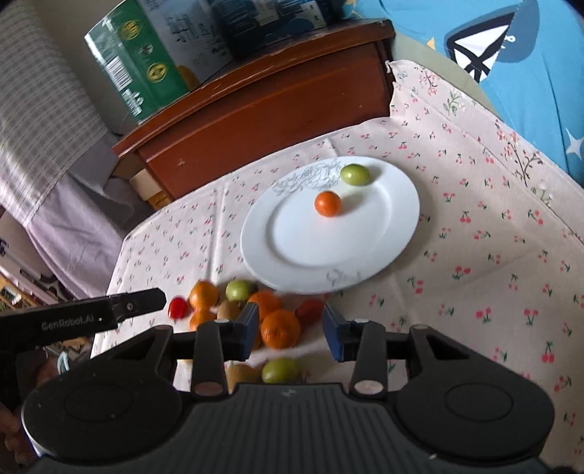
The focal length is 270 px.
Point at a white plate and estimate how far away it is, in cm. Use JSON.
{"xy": [292, 244], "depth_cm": 29.8}
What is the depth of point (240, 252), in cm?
32.9
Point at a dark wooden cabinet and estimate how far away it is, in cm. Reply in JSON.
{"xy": [263, 109], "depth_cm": 38.4}
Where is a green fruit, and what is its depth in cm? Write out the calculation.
Position in the image: (354, 175)
Endpoints: (339, 175), (370, 175)
Apparent size = 370 - 339 = 31 px
Actual size ≈ 3.7 cm
Depth = focal length * actual size / apparent size = 270 * 3.7 / 31 = 32.2 cm
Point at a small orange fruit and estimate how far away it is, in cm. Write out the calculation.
Position in the image: (327, 204)
Endpoints: (314, 204), (341, 204)
Apparent size = 341 - 314 = 27 px
Actual size ≈ 3.1 cm
Depth = focal length * actual size / apparent size = 270 * 3.1 / 27 = 31.0 cm
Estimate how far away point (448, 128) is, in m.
0.264
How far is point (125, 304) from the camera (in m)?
0.161
